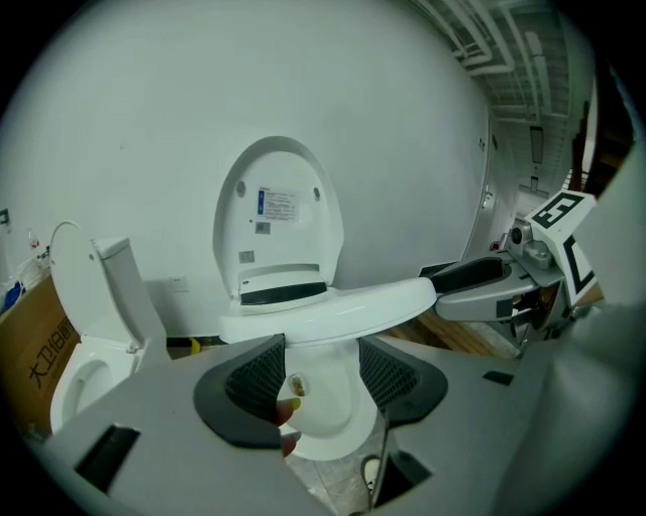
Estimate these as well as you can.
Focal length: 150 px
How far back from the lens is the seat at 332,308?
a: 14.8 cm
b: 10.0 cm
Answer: b
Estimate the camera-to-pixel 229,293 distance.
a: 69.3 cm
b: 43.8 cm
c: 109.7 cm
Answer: b
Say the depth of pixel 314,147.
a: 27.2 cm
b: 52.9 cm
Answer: b
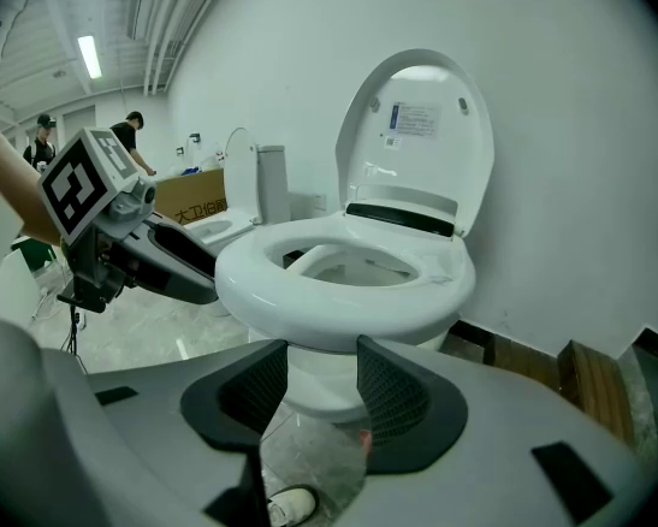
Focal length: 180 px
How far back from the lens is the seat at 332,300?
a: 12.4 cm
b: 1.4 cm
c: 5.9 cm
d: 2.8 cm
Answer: a
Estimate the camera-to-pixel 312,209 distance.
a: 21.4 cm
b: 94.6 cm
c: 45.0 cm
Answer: b
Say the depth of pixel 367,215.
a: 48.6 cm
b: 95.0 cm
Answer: a
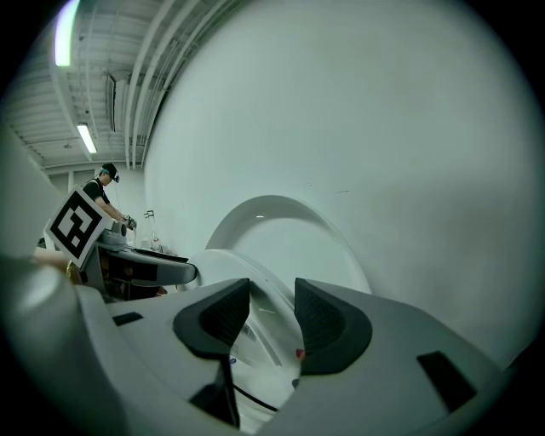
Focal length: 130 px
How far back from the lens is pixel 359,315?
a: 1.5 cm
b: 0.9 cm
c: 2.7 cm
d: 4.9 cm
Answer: d
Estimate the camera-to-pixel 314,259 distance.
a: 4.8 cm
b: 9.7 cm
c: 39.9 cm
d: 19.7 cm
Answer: d
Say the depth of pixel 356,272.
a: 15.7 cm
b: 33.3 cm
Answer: a
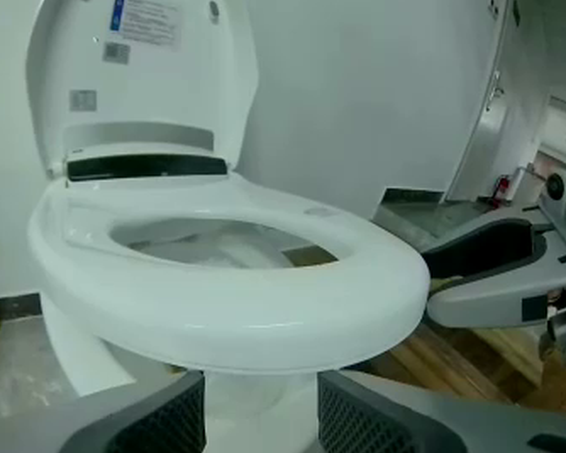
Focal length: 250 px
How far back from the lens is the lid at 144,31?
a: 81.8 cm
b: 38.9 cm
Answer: b
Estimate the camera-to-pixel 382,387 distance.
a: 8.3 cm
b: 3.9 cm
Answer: a
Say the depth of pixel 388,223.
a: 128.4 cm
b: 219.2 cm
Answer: a
